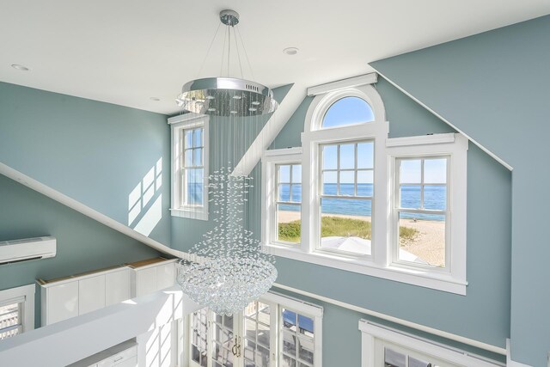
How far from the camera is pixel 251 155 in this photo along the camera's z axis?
400 centimetres

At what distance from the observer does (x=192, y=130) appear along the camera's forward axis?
4.89 metres

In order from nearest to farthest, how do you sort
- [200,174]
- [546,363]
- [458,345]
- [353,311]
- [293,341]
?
[546,363] < [458,345] < [353,311] < [293,341] < [200,174]

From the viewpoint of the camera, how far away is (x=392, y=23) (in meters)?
2.18

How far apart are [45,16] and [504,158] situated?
348cm

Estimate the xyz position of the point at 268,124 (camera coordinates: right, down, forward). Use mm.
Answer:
(-80, -739, 3709)

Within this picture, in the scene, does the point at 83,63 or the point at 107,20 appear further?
the point at 83,63

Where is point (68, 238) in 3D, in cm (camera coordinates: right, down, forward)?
(-330, 88, 475)

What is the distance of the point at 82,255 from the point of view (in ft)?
16.1

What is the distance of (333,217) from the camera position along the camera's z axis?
3586 millimetres

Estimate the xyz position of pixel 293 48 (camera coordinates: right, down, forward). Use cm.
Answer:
(16, -118, 259)

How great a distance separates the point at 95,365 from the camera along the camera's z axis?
395 cm

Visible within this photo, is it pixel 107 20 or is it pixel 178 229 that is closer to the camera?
pixel 107 20

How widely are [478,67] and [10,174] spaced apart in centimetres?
535

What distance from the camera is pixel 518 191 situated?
218cm

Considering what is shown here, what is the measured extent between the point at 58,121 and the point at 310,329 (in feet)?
14.1

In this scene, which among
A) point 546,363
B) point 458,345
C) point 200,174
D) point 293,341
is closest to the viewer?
point 546,363

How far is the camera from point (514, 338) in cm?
220

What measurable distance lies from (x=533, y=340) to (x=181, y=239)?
450 cm

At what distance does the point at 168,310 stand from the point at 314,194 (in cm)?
249

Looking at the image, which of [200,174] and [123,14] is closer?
[123,14]

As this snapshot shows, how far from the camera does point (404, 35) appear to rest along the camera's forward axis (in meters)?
2.35

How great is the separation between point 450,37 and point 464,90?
44 centimetres
